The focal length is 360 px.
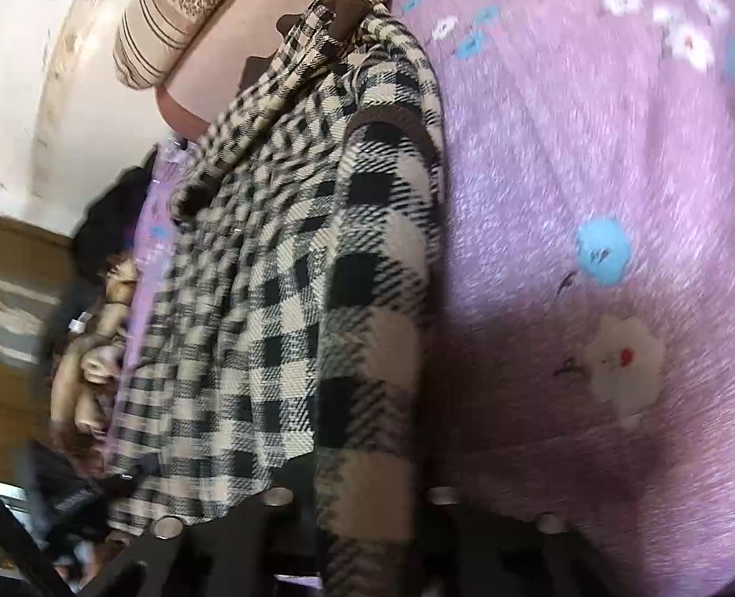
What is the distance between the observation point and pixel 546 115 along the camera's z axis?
0.366 ft

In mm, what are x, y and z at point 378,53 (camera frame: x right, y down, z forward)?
(9, -166, 200)

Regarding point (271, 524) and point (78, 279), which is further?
point (78, 279)

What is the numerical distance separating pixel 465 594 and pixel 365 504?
1.19 inches

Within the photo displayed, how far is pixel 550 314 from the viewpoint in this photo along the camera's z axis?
10.1cm

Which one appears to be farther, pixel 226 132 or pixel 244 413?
pixel 226 132

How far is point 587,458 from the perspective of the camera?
0.079m

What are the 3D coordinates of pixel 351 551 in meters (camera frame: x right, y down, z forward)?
(-0.003, 0.052, 0.061)

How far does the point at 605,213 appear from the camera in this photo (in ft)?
0.307

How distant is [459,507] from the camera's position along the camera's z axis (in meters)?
0.073

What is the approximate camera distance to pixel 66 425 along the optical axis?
440 mm

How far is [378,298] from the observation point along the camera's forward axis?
9.4 cm

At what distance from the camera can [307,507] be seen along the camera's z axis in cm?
7.5

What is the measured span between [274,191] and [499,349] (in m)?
0.199

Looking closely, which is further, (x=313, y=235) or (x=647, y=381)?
(x=313, y=235)

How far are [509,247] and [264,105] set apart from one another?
0.958 feet

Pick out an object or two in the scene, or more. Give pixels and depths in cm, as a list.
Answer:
- sheet (619, 195): 9.1 cm

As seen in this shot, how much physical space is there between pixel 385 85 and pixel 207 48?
1.932 feet
